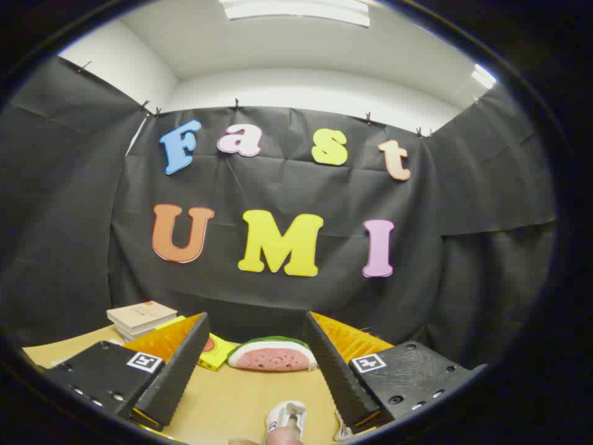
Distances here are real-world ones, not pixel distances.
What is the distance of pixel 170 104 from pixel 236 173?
105.2 cm

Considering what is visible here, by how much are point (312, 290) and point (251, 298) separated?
0.275 metres

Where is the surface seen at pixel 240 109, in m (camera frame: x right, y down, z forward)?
(-0.311, -0.808, 1.010)

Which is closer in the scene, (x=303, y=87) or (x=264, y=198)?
(x=264, y=198)

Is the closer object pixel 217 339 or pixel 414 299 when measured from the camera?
pixel 217 339

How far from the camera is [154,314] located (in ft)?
1.815

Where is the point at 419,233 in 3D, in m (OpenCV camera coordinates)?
(0.684, 0.066, 0.935)

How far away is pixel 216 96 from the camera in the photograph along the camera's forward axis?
42.89 inches

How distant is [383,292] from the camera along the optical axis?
0.874 metres

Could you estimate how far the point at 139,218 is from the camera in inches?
31.32

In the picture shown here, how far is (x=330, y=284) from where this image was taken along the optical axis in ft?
2.800

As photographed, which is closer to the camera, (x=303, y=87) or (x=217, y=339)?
(x=217, y=339)

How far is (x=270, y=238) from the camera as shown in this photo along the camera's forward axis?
87.2 centimetres

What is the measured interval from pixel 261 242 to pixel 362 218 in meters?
0.495

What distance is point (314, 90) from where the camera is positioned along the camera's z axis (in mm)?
1168

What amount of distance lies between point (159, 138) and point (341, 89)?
1413 millimetres

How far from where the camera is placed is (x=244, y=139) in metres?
0.961

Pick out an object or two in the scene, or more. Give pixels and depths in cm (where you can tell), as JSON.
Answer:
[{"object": "tan table", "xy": [239, 401]}, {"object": "black cloth wall", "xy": [283, 296], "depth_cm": 82.1}, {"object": "white shoe", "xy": [286, 421]}, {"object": "watermelon-slice toy", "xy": [272, 355], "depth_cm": 48.3}, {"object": "yellow booklet", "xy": [217, 352], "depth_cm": 49.6}, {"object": "ceiling light panel", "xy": [295, 12]}]
